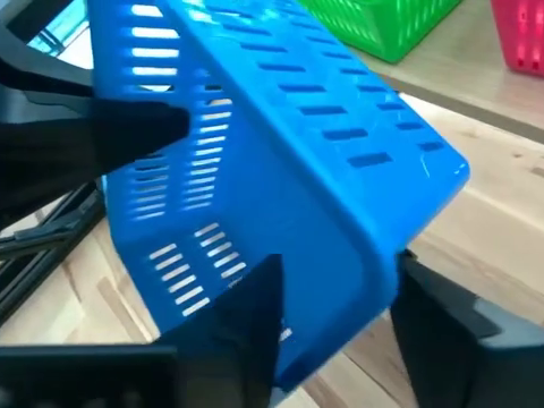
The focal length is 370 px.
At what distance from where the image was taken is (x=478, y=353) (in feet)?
0.190

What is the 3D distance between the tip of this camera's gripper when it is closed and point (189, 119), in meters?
0.091

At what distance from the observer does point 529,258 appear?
27.4cm

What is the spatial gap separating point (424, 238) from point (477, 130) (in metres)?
0.124

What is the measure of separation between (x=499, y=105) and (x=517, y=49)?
28mm

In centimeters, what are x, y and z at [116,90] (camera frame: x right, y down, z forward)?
(-5.5, -4.0, 13.4)

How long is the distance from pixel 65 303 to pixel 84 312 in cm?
4.1

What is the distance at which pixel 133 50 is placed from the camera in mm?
128

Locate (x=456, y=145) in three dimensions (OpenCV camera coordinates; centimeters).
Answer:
(18.1, -5.7, 34.6)

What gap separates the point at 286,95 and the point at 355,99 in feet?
0.089

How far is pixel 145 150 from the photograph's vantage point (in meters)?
0.147

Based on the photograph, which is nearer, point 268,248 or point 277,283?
point 277,283

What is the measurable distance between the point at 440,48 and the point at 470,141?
15.4cm

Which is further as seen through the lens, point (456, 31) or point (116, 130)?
point (456, 31)

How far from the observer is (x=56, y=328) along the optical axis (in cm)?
46.8

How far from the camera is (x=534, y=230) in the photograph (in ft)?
0.922

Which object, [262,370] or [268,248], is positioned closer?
[262,370]

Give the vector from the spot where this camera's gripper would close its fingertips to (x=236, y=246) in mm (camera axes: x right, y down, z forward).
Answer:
(-39, 5, 101)

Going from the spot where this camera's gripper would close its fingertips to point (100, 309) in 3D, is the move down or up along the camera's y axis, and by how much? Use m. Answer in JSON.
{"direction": "down", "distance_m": 0.106}

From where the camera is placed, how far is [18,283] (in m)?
0.514

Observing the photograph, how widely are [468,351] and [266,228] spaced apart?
0.134 meters

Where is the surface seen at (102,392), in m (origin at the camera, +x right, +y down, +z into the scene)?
(-0.016, 0.018, 0.037)

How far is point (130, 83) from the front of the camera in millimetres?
135

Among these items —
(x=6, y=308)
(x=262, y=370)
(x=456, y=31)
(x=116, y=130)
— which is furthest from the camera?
(x=6, y=308)

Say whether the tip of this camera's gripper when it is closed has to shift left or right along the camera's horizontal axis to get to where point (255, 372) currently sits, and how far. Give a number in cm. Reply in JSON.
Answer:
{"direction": "left", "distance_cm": 2.3}

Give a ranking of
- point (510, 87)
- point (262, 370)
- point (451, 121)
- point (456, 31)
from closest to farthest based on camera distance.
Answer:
point (262, 370) → point (510, 87) → point (456, 31) → point (451, 121)

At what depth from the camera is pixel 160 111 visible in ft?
0.464
